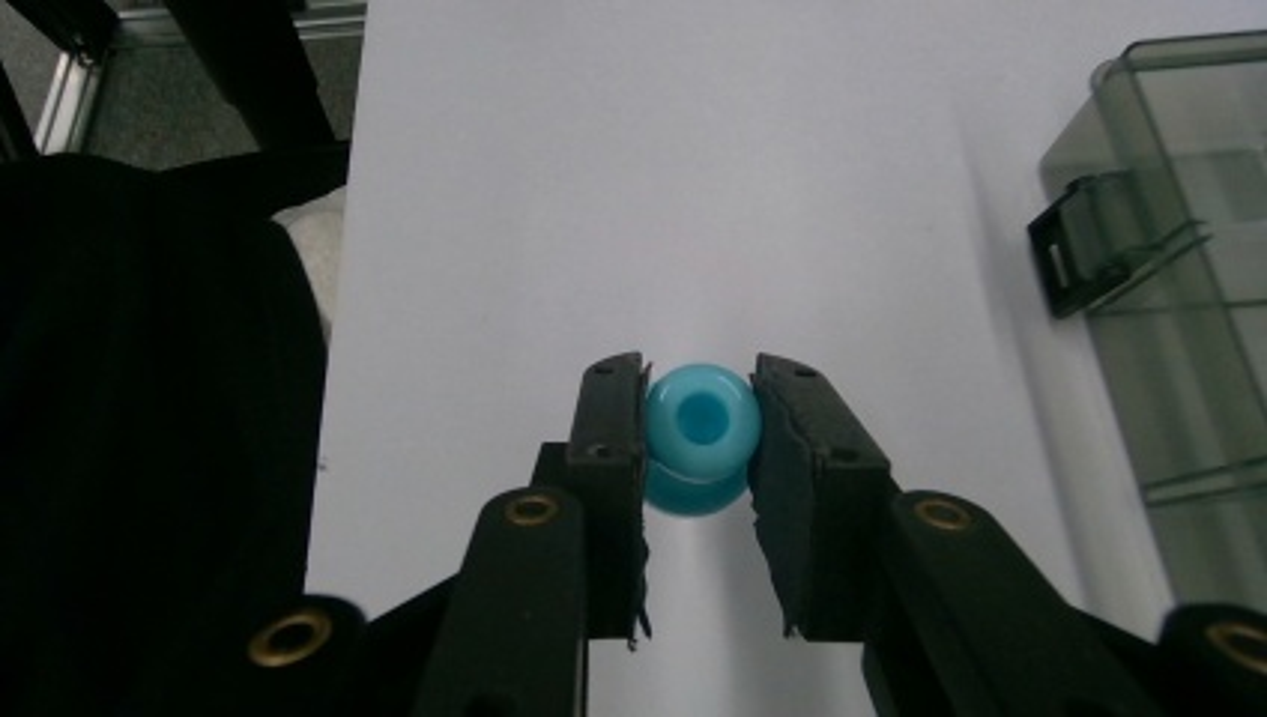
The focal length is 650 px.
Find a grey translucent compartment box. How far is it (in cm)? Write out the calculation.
Pixel: (1148, 231)
Edges: (1148, 43), (1148, 512)
Span in pixels = 512 - 43 = 469 px
Actual span ≈ 10.8 cm
Distance = focal length · actual span / span in pixels = 650 · 10.8 / 469 = 15.0 cm
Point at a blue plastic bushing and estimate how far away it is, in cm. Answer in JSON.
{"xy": [700, 401], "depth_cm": 8.9}
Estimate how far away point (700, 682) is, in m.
0.149
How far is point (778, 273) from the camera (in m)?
0.181
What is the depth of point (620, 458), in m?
0.068
